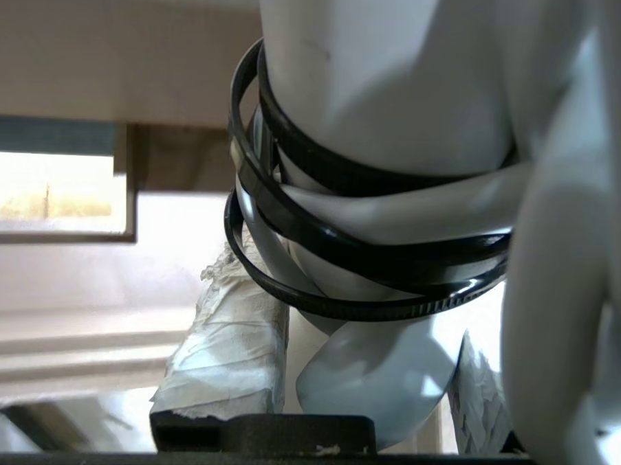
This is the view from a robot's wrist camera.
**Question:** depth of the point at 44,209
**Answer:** 631 millimeters

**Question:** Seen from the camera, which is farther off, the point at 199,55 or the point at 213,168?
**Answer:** the point at 213,168

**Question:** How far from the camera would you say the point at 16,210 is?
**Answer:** 623 millimeters

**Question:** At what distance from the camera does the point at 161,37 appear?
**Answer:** 290 millimeters

